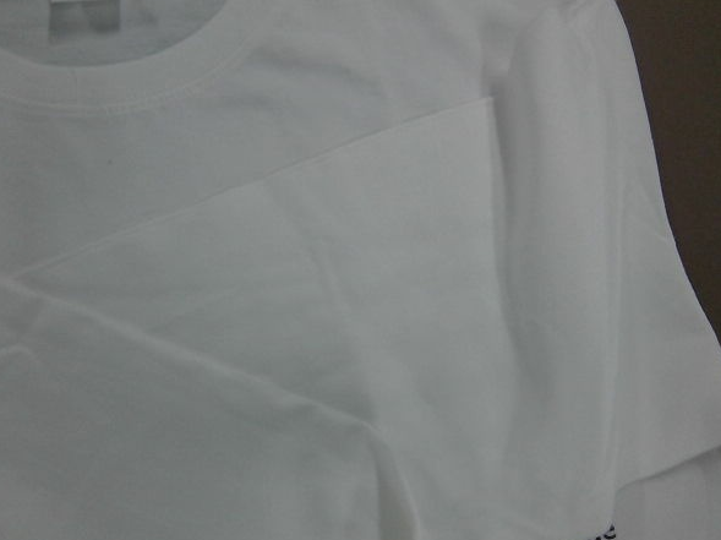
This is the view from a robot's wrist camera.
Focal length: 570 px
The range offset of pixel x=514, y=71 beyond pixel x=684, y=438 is 4.4 cm.
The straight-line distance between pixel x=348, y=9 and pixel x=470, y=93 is 7.6 cm.
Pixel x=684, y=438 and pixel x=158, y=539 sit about 22.7 cm from each other.
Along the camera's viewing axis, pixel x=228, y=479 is 21.4 cm out.
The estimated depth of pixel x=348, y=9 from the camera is 29.1 cm.
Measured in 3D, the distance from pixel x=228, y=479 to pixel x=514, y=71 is 24.2 cm.
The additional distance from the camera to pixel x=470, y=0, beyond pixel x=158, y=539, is 10.4 cm.
